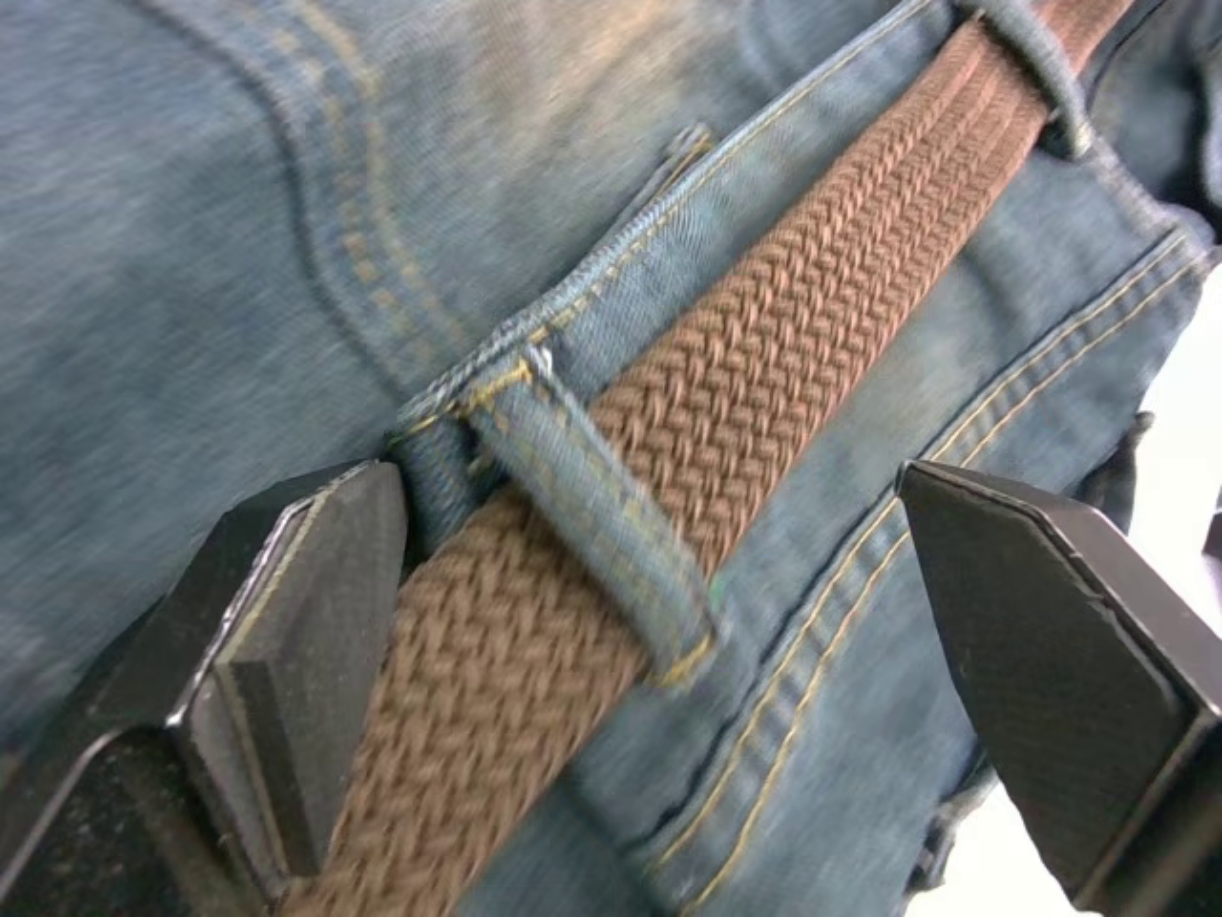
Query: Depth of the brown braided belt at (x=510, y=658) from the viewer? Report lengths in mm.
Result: roughly 92 mm
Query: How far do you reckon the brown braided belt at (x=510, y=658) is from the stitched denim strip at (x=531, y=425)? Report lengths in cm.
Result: roughly 2.9 cm
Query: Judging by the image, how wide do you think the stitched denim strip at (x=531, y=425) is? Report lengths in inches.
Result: roughly 0.5 in
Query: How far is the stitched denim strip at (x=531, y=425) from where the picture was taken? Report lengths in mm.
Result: roughly 96 mm
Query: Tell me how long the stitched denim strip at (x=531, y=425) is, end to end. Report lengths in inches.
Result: roughly 2.0 in
